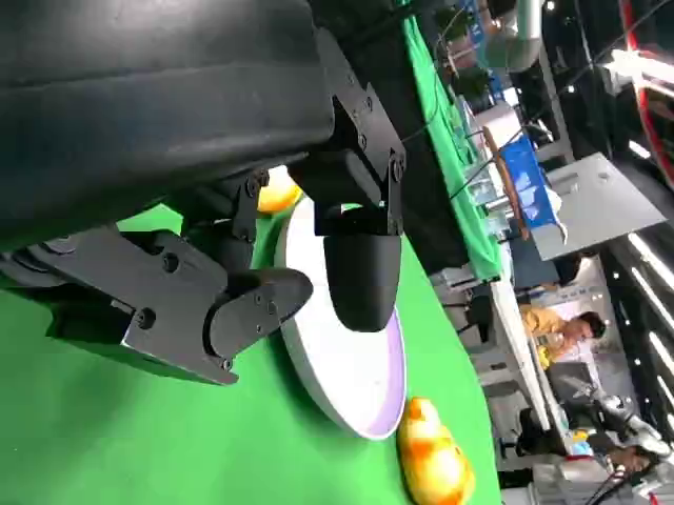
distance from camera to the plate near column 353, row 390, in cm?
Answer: The depth is 32.9 cm.
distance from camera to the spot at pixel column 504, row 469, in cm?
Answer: The depth is 304.9 cm.
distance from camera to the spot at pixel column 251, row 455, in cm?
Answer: The depth is 21.3 cm.
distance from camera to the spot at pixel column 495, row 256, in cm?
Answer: The depth is 107.6 cm.
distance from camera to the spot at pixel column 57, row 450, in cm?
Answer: The depth is 13.6 cm.
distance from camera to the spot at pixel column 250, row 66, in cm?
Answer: The depth is 6.9 cm.
